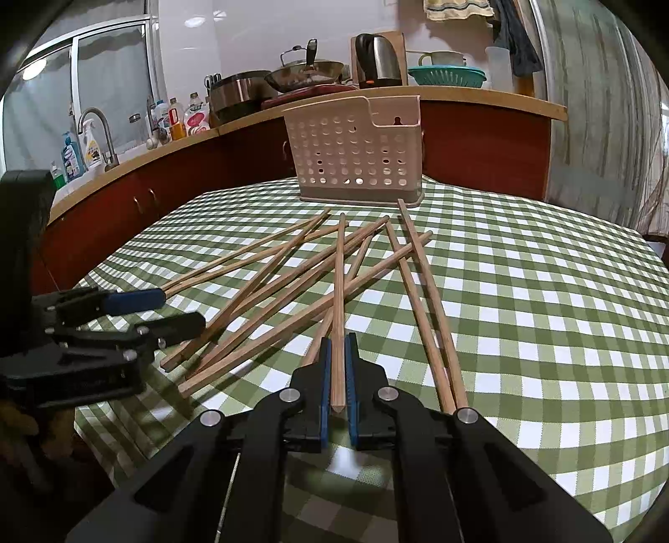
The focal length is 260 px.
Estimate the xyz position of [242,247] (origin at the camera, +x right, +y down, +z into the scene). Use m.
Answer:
(-0.111, -0.041, 0.286)

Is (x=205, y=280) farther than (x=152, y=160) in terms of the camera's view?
No

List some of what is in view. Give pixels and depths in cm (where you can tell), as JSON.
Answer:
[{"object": "curved counter", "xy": [480, 98], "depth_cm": 40.1}, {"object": "teal colander", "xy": [447, 75], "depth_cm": 58.7}, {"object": "wok", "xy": [307, 73], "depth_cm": 70.5}, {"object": "kettle", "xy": [379, 60]}]

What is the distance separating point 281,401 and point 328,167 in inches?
12.44

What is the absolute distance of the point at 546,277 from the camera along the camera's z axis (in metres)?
0.17

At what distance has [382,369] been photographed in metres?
0.09

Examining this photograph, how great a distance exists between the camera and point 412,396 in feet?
0.25

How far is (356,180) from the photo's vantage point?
0.32m

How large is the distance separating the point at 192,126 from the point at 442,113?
110.3 centimetres

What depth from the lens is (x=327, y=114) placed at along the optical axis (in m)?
0.27

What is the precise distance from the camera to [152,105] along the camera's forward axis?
0.81m

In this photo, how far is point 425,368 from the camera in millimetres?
131

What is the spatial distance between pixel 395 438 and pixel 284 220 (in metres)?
0.31

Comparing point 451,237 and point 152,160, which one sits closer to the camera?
point 451,237

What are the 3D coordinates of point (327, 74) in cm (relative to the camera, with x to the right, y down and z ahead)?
(-3.5, -79.3, 74.8)

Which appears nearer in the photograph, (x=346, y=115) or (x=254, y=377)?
(x=254, y=377)

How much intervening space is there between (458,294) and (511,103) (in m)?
0.55

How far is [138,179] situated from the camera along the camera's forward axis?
58.9cm
